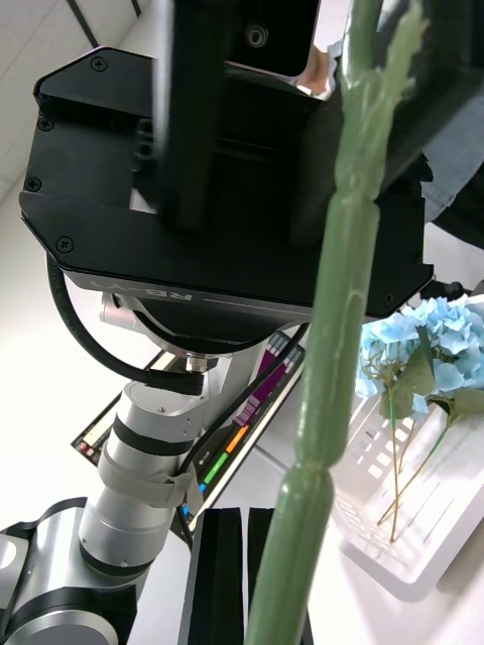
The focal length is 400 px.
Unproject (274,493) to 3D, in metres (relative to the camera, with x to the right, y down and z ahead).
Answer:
(0.213, 0.955, 2.225)

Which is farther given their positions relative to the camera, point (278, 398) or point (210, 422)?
point (278, 398)

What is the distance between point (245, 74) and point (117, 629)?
358 millimetres

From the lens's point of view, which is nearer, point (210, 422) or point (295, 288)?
point (295, 288)

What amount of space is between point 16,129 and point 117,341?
4.407 ft

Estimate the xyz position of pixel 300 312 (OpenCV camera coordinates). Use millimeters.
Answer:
(19, -3, 120)

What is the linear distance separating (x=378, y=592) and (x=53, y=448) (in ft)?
7.029

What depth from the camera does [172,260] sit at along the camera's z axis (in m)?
0.106

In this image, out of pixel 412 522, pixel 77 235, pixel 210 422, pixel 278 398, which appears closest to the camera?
pixel 77 235

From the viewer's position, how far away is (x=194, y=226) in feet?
0.350

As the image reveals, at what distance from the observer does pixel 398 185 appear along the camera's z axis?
123 millimetres

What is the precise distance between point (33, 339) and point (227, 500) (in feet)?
4.764

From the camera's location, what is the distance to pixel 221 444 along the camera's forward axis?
6.240 ft

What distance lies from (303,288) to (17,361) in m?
2.538

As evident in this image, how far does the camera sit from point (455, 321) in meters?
0.524

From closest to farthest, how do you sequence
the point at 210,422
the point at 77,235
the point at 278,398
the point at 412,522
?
the point at 77,235 < the point at 210,422 < the point at 412,522 < the point at 278,398

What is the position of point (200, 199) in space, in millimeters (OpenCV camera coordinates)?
(-10, -33, 103)

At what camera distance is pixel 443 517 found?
19.11 inches

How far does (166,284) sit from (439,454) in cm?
60.3

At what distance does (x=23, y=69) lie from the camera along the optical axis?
2.111 meters

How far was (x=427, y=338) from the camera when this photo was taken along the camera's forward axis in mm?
508

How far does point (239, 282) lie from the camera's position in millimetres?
108

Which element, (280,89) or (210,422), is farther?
(210,422)
